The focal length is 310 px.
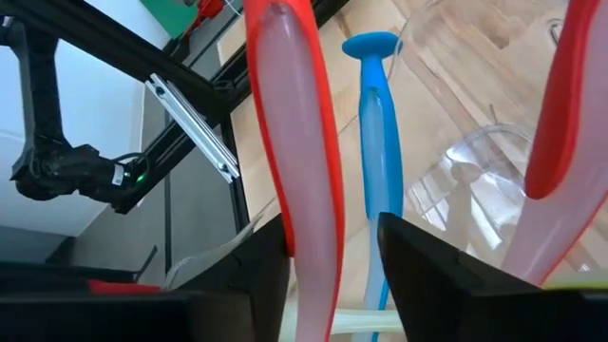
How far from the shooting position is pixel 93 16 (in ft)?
0.96

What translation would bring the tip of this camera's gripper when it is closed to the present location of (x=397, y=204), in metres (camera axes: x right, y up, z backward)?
(0.032, 0.002, -0.039)

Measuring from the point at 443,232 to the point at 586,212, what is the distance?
0.12 meters

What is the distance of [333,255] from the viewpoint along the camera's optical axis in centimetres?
9.0

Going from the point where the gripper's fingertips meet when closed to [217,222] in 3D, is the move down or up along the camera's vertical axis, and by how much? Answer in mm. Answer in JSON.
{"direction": "down", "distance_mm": 268}

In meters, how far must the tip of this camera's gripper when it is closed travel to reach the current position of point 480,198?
0.13

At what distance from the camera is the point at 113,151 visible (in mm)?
2672

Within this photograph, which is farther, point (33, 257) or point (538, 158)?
point (33, 257)

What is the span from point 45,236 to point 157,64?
3.64 metres

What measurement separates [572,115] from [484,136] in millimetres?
143

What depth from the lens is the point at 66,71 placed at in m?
2.56

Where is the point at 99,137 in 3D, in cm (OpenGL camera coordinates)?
(-181.1, 28.6, -260.8)

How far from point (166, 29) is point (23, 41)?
291.8cm

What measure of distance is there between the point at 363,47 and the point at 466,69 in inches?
4.95

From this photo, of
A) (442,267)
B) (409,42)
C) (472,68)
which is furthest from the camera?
(409,42)

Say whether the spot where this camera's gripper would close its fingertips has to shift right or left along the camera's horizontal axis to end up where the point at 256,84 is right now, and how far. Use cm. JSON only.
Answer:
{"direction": "left", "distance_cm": 2.4}

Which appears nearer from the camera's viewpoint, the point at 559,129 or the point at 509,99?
the point at 559,129

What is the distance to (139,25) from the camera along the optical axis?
2.84 metres

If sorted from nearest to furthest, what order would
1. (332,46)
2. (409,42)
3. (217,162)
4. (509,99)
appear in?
(509,99) → (409,42) → (332,46) → (217,162)

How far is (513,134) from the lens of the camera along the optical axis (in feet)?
0.65

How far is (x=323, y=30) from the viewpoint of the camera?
0.36 metres

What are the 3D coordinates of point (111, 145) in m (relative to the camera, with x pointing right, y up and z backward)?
(-1.746, 0.218, -2.673)

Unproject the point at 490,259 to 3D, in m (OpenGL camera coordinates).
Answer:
(0.109, -0.054, -0.183)

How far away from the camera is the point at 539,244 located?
9.5cm

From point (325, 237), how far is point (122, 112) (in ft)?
11.03

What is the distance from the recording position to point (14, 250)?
9.169 feet
